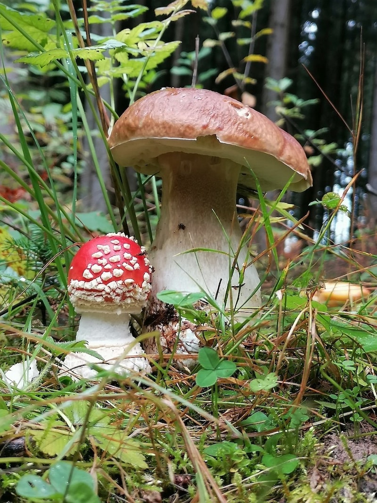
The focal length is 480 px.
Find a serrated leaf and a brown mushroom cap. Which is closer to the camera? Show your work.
Serrated leaf: pixel (121, 449), depth ≈ 20.5 cm
Brown mushroom cap: pixel (209, 136), depth ≈ 28.6 cm
Depths: 20.5 < 28.6
Answer: serrated leaf
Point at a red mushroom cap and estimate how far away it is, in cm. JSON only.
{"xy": [110, 276], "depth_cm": 27.8}
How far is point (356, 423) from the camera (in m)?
0.229
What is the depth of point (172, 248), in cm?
33.3
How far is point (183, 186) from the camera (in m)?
0.337
